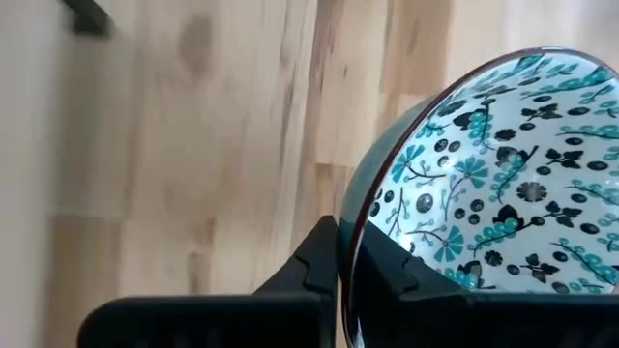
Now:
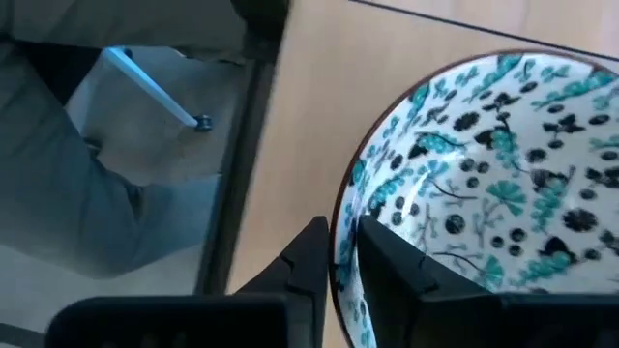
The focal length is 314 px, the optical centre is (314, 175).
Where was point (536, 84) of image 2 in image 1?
moved
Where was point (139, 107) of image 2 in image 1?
out of view
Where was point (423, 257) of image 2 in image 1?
on the gripper
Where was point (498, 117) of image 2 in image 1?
moved
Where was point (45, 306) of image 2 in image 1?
out of view
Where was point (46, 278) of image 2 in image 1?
out of view
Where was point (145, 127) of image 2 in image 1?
out of view
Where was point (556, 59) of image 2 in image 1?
moved
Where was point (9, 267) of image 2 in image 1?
out of view
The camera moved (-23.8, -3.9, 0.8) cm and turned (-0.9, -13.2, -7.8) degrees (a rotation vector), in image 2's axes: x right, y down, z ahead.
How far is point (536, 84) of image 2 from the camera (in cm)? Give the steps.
In image 1: it moved, so can't triangulate
Depth by eye ≈ 10.9 cm
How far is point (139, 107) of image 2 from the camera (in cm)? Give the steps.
In image 1: out of view, so can't triangulate
Depth by eye ≈ 85.8 cm
